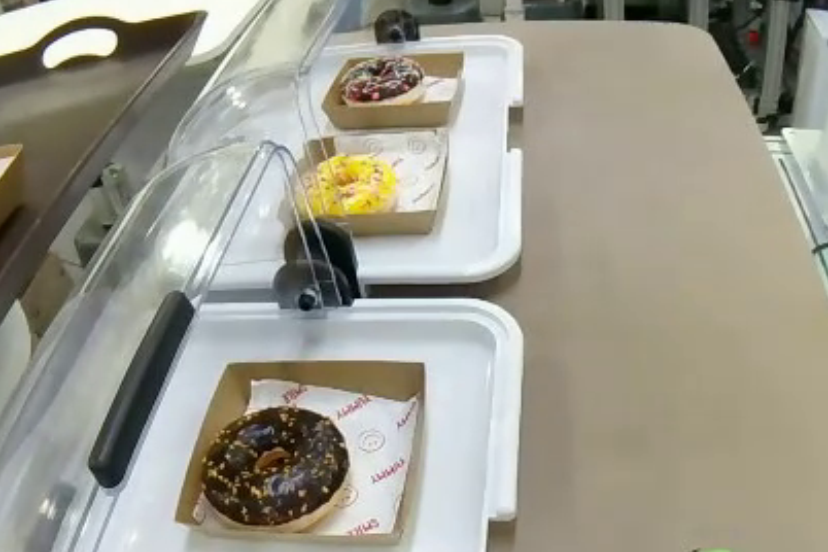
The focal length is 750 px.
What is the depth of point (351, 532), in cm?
44.5
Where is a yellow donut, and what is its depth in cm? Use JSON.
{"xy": [355, 184], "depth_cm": 65.0}
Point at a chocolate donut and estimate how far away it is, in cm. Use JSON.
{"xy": [277, 466], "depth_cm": 45.1}
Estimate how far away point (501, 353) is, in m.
0.505
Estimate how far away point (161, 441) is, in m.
0.508
